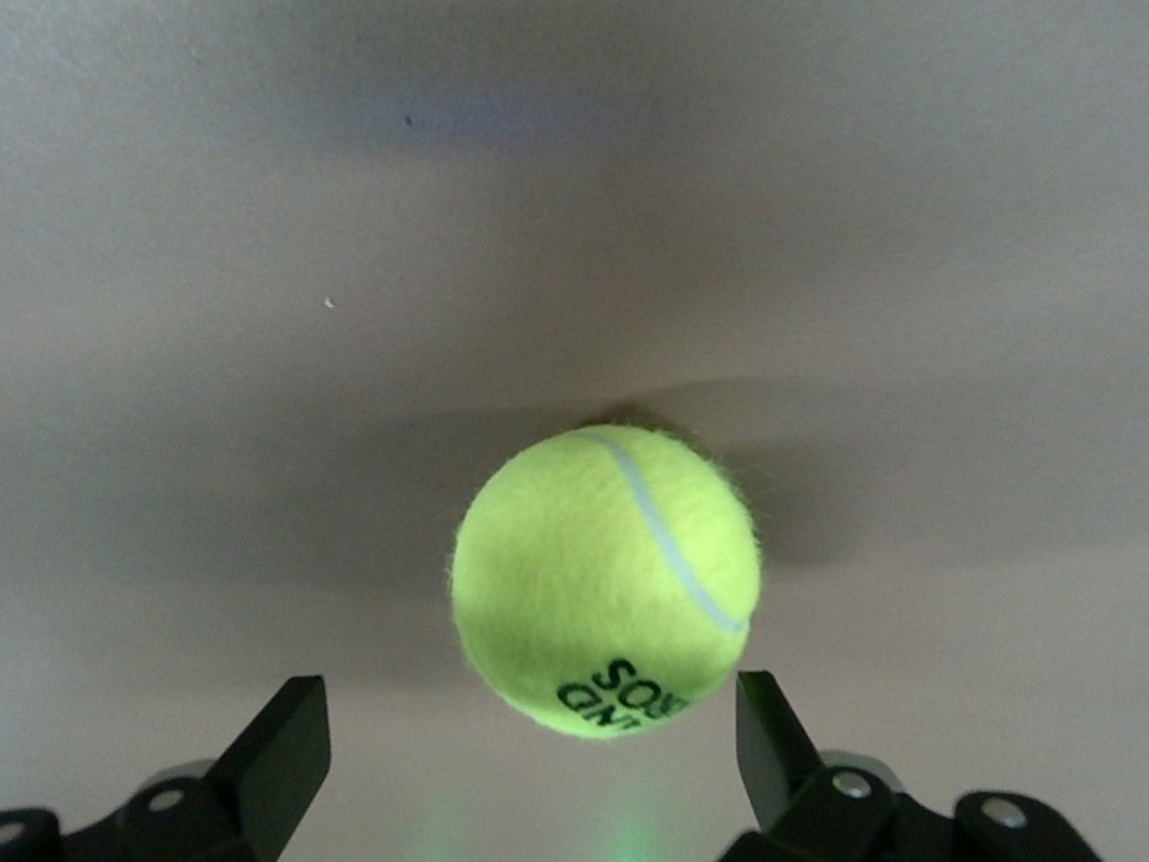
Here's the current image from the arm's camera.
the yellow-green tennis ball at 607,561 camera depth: 13.1 cm.
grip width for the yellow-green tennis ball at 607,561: 6.7 cm.
